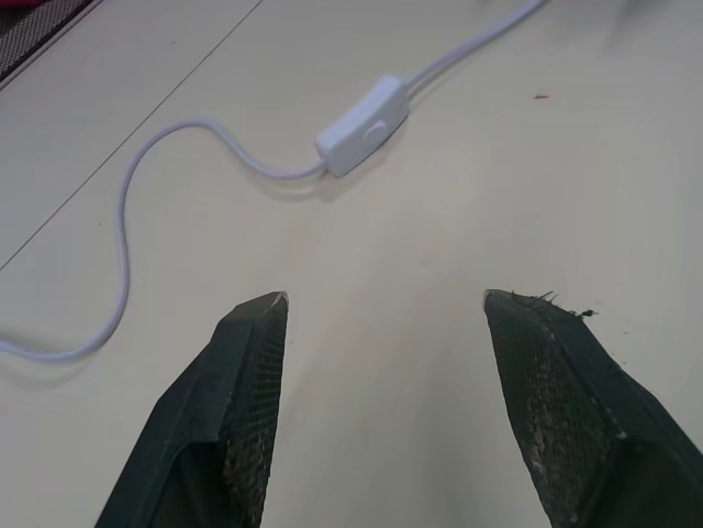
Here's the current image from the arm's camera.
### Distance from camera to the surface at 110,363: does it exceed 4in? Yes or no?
Yes.

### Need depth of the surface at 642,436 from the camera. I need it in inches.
2.3in.

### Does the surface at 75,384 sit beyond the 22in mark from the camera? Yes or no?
No.

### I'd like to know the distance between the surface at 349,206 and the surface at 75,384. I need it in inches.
6.7in.

